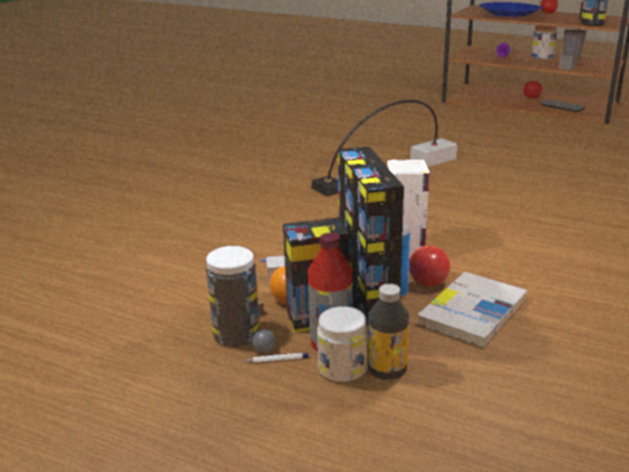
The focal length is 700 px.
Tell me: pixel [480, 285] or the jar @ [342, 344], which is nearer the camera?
The jar @ [342, 344], I think.

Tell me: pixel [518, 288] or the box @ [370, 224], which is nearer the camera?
The box @ [370, 224], I think.

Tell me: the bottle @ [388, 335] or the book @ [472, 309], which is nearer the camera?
The bottle, I think.

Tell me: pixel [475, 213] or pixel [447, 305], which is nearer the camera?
Pixel [447, 305], I think.

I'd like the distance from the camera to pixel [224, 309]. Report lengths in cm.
Its depth is about 112.5 cm.

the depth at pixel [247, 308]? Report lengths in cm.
113.3 cm or so.

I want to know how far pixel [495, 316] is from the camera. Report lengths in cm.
About 118.2 cm.

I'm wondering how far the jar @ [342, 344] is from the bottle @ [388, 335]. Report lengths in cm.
Around 7.0 cm, point to point.

